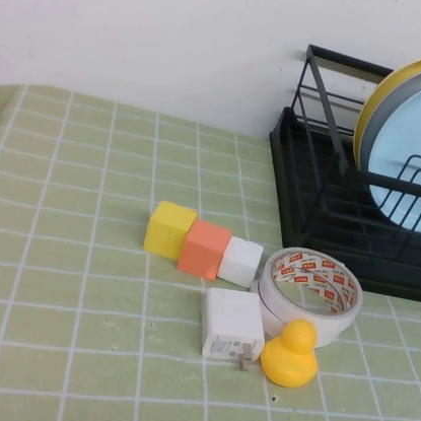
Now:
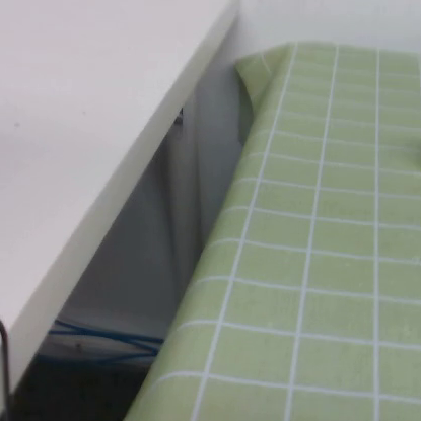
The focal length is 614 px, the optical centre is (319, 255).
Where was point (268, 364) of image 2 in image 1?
out of view
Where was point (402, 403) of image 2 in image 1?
out of view
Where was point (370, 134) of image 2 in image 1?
[91, 203]
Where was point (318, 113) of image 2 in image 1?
[36, 174]
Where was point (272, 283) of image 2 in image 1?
out of view
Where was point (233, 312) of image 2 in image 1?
out of view
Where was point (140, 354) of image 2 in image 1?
out of view
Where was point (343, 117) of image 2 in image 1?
[64, 181]
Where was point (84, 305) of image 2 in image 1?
out of view
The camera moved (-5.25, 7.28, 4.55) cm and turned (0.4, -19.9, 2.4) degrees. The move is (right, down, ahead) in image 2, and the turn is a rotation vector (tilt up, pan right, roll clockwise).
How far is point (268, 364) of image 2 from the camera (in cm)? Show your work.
Same point in image 1: out of view, so can't triangulate
Estimated depth ≈ 35.1 cm
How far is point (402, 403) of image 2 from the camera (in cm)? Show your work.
Same point in image 1: out of view, so can't triangulate
Estimated depth ≈ 34.0 cm
